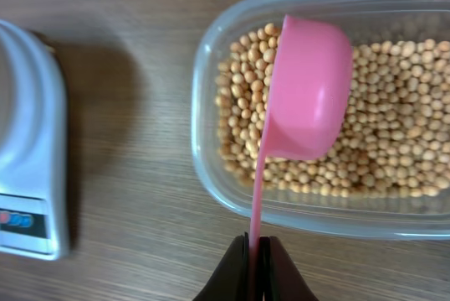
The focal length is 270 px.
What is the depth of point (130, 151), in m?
0.242
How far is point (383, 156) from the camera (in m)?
0.162
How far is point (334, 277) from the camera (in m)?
0.204
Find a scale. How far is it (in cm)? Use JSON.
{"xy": [30, 235], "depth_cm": 25.1}
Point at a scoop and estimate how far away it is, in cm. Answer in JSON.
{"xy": [311, 78], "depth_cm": 12.0}
